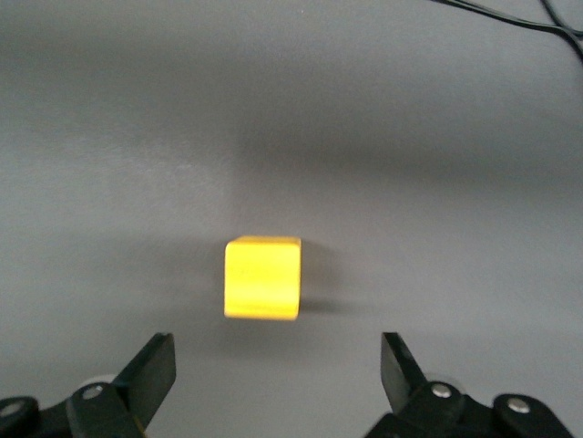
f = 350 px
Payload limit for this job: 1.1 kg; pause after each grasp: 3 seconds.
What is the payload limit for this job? 1.1 kg
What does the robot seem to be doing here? It seems to be lining up to pick up a small yellow block.
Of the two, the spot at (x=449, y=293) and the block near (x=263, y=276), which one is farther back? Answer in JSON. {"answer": "spot at (x=449, y=293)"}
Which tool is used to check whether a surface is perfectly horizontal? A spirit level
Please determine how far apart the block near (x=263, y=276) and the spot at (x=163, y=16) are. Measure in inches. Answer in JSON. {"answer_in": 9}
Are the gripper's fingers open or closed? Open
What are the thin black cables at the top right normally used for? Carrying power or data
